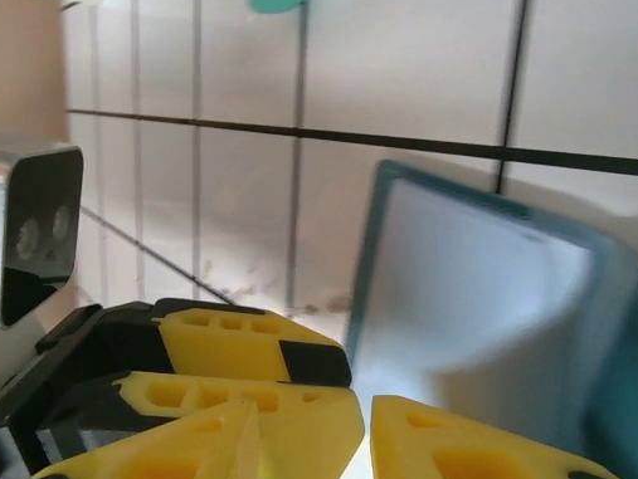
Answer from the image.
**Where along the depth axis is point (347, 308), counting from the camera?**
approx. 20.8 cm

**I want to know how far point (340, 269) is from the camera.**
approx. 21.0 cm

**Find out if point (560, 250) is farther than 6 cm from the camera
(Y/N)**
Y

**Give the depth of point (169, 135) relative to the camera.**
approx. 32.6 cm

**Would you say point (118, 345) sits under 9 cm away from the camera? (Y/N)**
N

